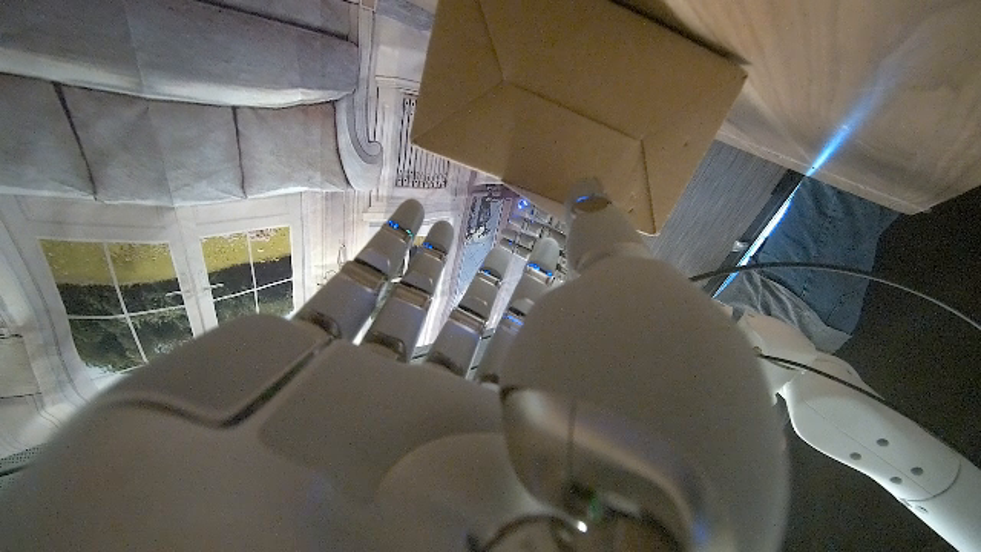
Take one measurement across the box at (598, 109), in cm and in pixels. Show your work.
Actual size ≈ 14.5 cm
Edges: (431, 38), (704, 155)
Size in pixels = √((704 − 431)² + (155 − 38)²) = 297 px
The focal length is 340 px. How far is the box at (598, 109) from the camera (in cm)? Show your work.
Depth = focal length × actual size ÷ size in pixels = 340 × 14.5 ÷ 297 = 16.6 cm
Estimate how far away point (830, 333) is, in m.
0.998
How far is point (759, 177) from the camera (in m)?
1.625
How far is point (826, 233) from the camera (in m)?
0.960
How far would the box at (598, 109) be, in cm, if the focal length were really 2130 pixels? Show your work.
Depth = focal length × actual size ÷ size in pixels = 2130 × 14.5 ÷ 297 = 104.0 cm
